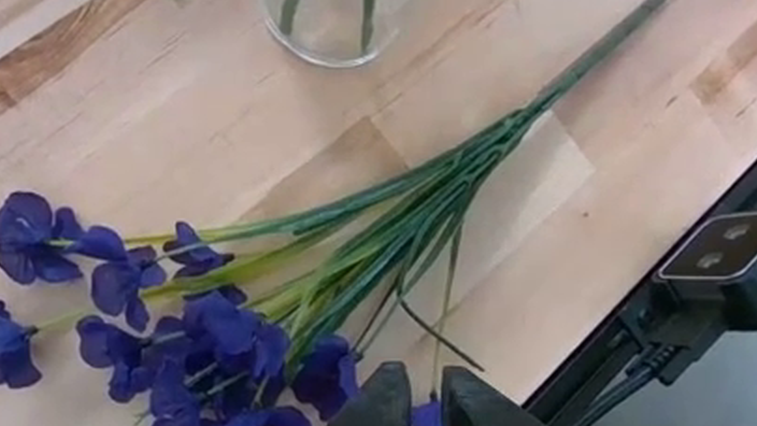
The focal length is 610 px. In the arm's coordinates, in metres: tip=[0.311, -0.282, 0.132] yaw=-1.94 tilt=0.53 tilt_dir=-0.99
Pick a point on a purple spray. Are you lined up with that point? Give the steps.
Purple spray: at (195, 350)
Going straight down, the gripper lands at: (317, 370)
Offset right in the image ≈ -0.039 m
Offset up in the image ≈ 0.007 m
Image right, in the arm's axes = (cos(yaw), sin(yaw)) = (cos(-1.94), sin(-1.94)) = (-0.361, -0.933)
Image up, in the arm's axes = (-sin(yaw), cos(yaw)) = (0.933, -0.361)
Move = offset right × image right + offset up × image up = -0.039 × (-0.361, -0.933) + 0.007 × (0.933, -0.361) = (0.021, 0.034) m
New position = tip + move = (0.311, -0.282) + (0.021, 0.034) = (0.332, -0.248) m
Length of the move = √(0.021² + 0.034²) = 0.040 m
Lined up (within 0.02 m)? 0.040 ≥ 0.02, so no
